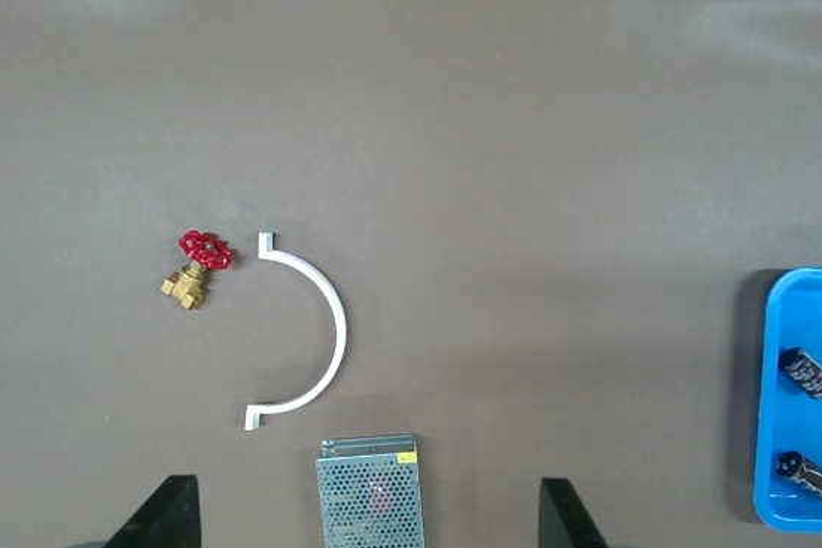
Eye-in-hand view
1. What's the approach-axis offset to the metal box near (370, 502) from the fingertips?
39.0 cm.
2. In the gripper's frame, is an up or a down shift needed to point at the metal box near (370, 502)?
Down.
